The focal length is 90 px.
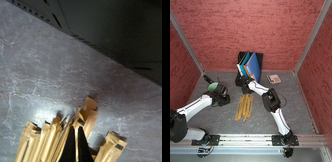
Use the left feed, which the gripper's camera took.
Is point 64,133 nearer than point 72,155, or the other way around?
point 72,155

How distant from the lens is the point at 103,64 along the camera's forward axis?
112 mm

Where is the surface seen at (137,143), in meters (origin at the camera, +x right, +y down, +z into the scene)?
(0.074, 0.078, 0.128)

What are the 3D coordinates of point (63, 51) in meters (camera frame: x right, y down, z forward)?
(-0.021, -0.032, 0.110)

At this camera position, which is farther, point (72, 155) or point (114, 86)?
point (114, 86)

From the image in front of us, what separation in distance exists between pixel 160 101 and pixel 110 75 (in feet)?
0.226

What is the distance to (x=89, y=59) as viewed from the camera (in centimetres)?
11.1

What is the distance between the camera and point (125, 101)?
0.389 ft

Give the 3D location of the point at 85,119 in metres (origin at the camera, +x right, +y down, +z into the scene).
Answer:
(0.006, 0.045, 0.117)

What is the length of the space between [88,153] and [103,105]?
6.3 centimetres

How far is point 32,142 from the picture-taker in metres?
0.126

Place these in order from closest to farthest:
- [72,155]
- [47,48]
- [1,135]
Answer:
[72,155], [47,48], [1,135]

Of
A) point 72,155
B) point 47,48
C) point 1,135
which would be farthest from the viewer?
point 1,135

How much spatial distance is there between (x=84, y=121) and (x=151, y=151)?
0.325ft

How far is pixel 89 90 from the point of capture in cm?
11.7

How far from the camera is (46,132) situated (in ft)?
0.407

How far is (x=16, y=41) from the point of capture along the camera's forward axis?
0.358 ft

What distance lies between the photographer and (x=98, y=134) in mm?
127

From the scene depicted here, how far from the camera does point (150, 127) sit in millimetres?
123

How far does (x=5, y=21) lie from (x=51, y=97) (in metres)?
0.100

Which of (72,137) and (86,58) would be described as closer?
(72,137)
